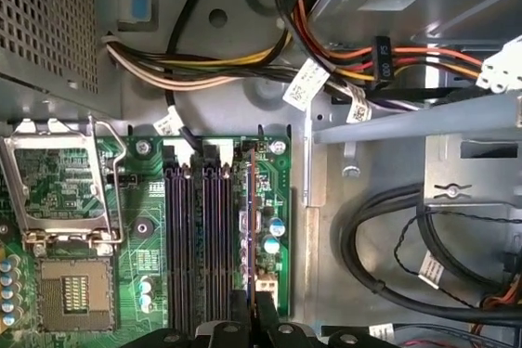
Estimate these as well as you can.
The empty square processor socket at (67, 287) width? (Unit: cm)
4.0 cm.
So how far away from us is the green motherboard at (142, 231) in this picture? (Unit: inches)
7.9 in.
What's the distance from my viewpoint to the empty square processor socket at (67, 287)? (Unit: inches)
7.9 in.
